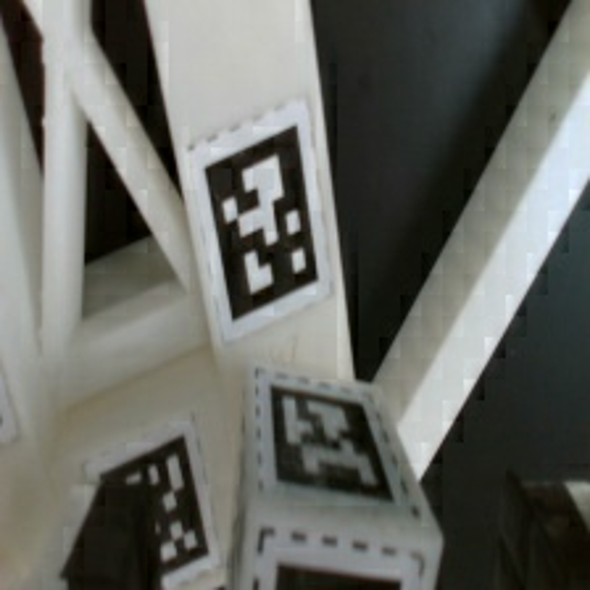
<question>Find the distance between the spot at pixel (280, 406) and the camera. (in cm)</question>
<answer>8.0</answer>
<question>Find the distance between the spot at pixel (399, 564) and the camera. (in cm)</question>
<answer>6.4</answer>
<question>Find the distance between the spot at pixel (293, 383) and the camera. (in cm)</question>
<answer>8.6</answer>
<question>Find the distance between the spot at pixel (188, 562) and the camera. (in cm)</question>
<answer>10.4</answer>
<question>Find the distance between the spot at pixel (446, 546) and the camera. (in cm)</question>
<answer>24.0</answer>
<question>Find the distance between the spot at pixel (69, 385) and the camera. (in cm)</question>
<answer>9.9</answer>
